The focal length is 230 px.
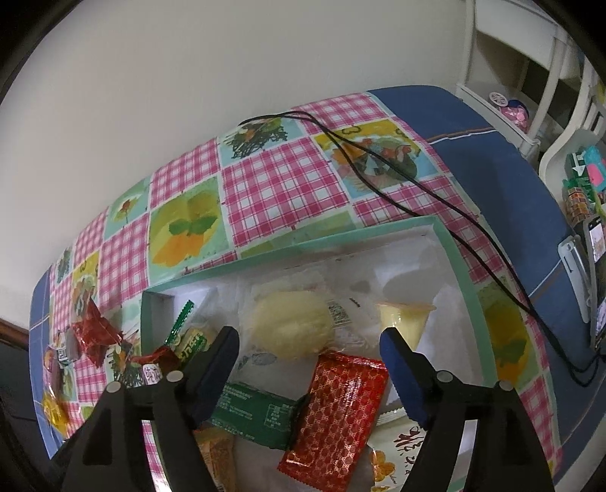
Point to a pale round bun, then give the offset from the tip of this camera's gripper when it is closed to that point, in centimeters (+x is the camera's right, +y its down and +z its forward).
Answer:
[291, 325], offset (-1.1, 0.0, 1.5)

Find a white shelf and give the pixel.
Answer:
[551, 84]

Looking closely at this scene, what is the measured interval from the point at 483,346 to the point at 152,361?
0.262m

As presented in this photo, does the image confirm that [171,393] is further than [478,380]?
No

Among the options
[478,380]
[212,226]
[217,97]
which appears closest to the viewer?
[478,380]

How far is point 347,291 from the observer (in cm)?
19.2

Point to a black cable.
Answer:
(416, 186)

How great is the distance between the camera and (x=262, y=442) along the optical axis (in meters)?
0.134

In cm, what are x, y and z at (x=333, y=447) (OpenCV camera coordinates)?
(1.9, 13.2, 13.2)

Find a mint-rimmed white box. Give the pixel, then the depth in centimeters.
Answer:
(449, 251), 16.8 centimeters

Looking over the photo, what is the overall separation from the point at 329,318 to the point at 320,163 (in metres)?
0.182

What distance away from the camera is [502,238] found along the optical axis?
0.602ft

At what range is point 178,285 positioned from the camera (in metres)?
0.204

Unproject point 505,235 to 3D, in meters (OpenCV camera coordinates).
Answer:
(0.214, -0.033, 0.184)

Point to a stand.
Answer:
(574, 270)

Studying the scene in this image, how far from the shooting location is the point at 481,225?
19.3 centimetres

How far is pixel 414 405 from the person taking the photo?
0.063 meters

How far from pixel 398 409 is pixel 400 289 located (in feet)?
0.321

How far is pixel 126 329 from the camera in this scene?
0.218 meters

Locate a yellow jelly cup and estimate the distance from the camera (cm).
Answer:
(405,318), 14.1 cm

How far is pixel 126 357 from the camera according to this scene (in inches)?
8.08

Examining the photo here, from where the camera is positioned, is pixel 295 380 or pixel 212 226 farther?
pixel 212 226

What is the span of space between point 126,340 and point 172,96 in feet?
1.122
